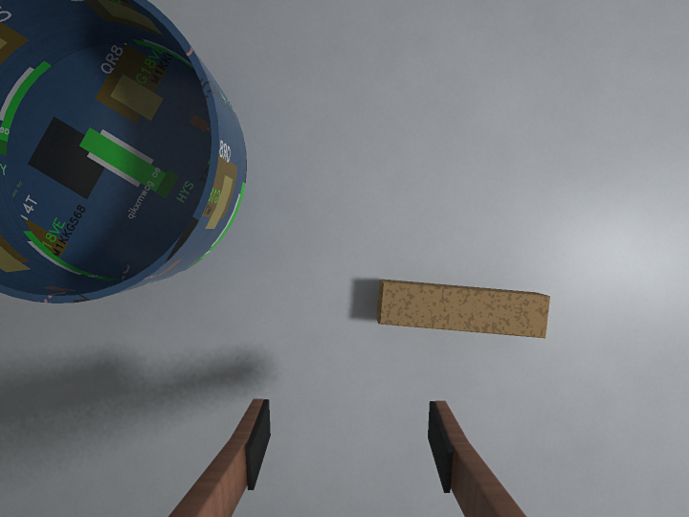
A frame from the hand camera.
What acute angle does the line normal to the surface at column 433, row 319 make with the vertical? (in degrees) 0°.
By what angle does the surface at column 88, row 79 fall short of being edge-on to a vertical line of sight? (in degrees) 90°.
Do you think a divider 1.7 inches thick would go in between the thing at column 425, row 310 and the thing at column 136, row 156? Yes.
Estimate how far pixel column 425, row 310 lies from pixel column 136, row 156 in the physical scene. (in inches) 7.0 inches.
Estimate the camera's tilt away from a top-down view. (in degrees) 3°.
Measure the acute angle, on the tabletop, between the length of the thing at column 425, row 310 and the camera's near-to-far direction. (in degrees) 83°.
